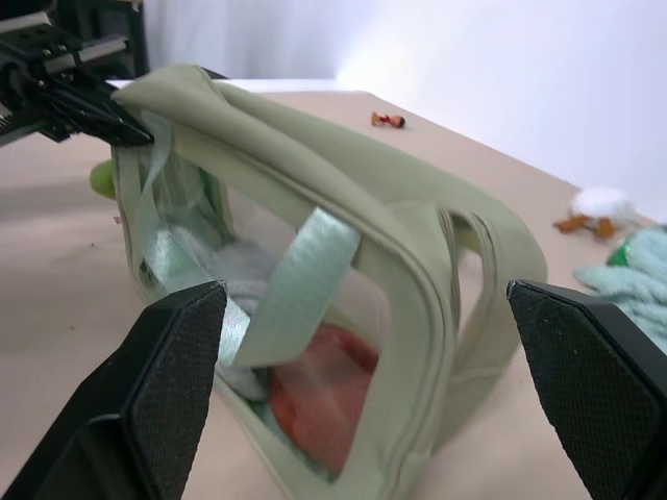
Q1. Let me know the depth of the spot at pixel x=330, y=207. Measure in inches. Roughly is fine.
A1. 6

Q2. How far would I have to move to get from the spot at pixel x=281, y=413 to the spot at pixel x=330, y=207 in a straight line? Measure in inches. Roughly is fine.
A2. 5

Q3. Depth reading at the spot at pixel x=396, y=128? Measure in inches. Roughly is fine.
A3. 31

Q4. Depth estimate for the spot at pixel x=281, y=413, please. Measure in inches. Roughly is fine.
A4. 9

